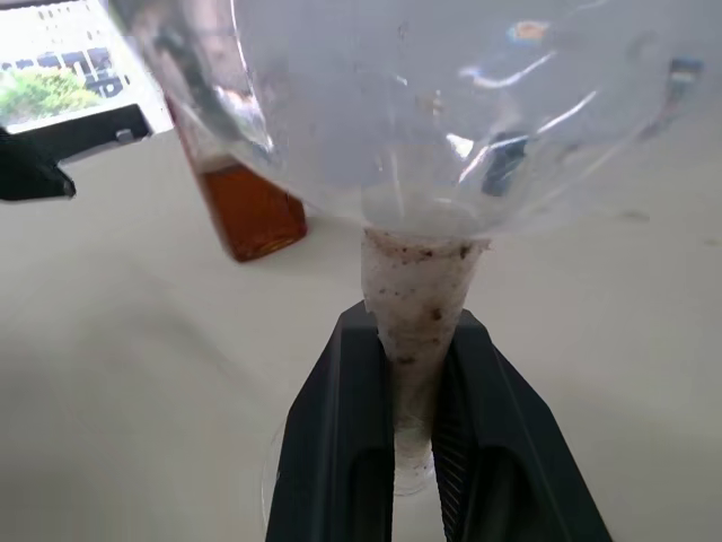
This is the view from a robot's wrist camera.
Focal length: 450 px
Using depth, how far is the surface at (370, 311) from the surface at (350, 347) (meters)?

0.007m

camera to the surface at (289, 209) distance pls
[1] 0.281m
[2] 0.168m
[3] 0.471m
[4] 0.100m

1

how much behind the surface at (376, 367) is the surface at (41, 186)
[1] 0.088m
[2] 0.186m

1

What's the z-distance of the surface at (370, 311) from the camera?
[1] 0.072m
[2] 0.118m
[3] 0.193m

1

